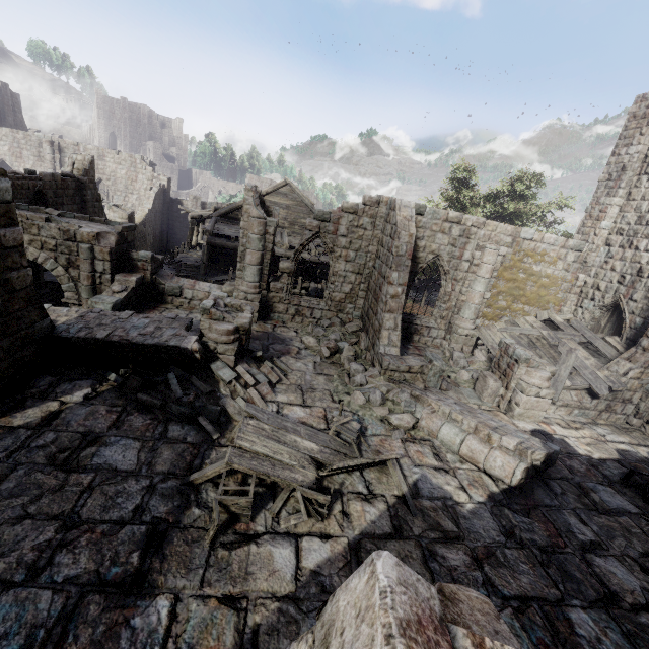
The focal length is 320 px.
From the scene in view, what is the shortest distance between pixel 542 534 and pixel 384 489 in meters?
3.25

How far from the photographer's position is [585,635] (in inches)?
197

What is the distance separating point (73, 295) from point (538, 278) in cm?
1980

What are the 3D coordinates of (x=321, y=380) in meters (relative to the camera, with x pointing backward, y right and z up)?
(-10.59, -0.08, -1.84)

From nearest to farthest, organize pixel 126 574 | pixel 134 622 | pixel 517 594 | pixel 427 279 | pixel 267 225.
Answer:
pixel 134 622 < pixel 126 574 < pixel 517 594 < pixel 267 225 < pixel 427 279

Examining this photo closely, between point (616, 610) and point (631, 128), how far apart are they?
56.5 ft

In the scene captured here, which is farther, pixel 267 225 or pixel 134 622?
pixel 267 225

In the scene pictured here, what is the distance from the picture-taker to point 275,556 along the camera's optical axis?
5.17 m

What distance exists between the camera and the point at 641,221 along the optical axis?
12953 millimetres

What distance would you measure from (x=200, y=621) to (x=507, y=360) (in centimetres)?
1078

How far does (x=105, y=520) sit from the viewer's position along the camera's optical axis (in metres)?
5.16

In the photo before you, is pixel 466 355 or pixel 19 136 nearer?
pixel 466 355

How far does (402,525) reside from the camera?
6156 mm

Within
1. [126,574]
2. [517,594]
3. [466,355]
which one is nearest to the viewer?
[126,574]

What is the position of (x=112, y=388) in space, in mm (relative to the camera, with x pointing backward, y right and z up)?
(-8188, -5360, -1625)

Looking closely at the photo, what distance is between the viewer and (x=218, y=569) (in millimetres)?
4824

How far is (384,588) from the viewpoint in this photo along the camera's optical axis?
1.04 meters

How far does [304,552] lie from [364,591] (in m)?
5.13

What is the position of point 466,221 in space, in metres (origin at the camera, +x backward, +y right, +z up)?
(-13.85, 6.08, 4.39)

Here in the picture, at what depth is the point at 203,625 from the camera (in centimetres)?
419

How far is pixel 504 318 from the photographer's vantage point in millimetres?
15672

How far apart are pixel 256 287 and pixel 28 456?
8989mm

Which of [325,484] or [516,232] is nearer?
[325,484]
